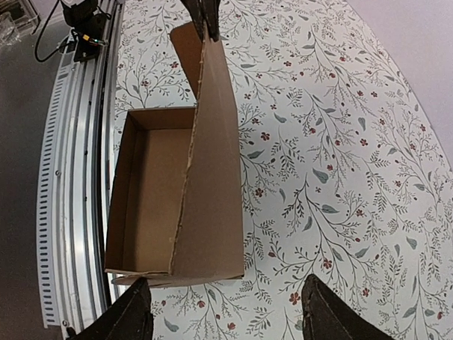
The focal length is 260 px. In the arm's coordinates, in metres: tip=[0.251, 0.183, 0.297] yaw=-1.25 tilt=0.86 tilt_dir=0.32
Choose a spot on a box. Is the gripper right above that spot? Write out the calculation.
Box: at (173, 153)
Where the gripper would land: (225, 273)
Gap right in the image ~ -0.086 m
Gap up in the image ~ 0.198 m
Image right, in the arm's axes = (cos(yaw), sin(yaw)) = (cos(-1.25), sin(-1.25)) = (0.315, -0.949)
Image up, in the arm's axes = (-sin(yaw), cos(yaw)) = (0.949, 0.315)
Move = gap right * image right + gap up * image up = -0.086 * (0.315, -0.949) + 0.198 * (0.949, 0.315) = (0.161, 0.144) m
Goal = tip + move = (0.251, 0.183) + (0.161, 0.144) = (0.412, 0.327) m
Length of the move = sqrt(0.161**2 + 0.144**2) = 0.216 m
Lined up (within 0.02 m)? 0.216 >= 0.02, so no
